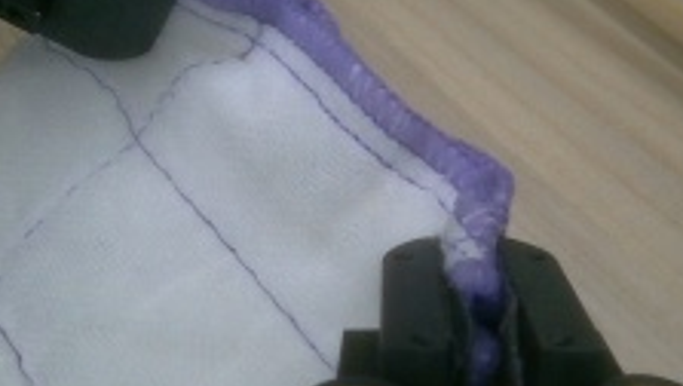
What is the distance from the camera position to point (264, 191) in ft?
0.384

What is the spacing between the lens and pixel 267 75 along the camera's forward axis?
120 millimetres

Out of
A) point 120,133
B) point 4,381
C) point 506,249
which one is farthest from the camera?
point 120,133

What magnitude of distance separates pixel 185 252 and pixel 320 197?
0.027 metres

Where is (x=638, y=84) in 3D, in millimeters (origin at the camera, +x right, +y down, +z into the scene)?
(65, -24, 143)

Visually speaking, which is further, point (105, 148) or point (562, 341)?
point (105, 148)

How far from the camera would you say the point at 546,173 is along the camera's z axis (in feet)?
0.453

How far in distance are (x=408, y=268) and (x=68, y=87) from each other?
0.097 meters

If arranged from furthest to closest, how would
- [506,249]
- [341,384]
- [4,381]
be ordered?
[4,381] > [506,249] > [341,384]

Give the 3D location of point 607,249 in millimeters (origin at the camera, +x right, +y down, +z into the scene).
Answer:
(53, 11, 128)

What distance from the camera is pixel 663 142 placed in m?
0.136

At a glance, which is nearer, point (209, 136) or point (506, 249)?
point (506, 249)

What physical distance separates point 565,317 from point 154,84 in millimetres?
93

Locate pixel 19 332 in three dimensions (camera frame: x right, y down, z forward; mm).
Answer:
(-57, 25, 121)

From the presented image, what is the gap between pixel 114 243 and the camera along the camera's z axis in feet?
0.411

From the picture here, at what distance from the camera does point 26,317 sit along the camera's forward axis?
12.3cm

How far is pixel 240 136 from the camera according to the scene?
0.120 metres

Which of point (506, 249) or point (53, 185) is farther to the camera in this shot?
point (53, 185)

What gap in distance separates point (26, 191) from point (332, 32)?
73 mm

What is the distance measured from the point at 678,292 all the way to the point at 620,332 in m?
0.014

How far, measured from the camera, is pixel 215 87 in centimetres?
12.5

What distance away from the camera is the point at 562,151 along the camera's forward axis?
14.0 centimetres

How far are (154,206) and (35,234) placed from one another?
0.026 meters
